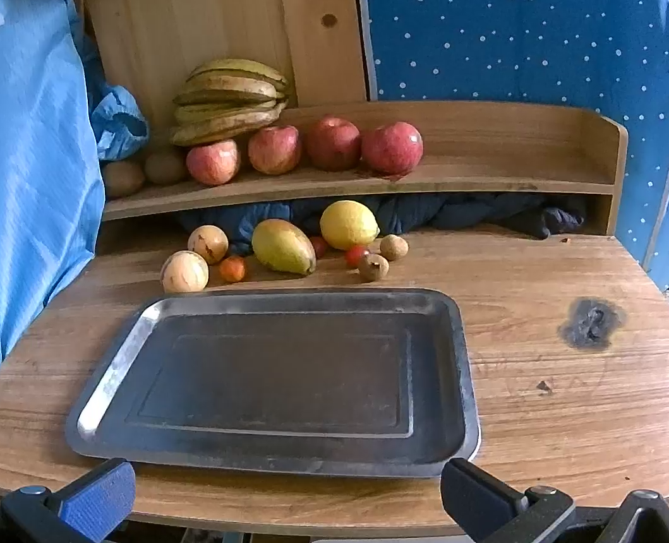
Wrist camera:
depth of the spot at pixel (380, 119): 58.1 cm
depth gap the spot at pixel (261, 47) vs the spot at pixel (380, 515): 30.2 cm
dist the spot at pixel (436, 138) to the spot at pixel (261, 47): 25.0 cm
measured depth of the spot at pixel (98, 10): 52.0 cm
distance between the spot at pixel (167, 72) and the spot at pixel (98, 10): 14.4 cm
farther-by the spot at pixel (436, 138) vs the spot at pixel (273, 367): 21.2 cm
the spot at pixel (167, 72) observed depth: 57.1 cm
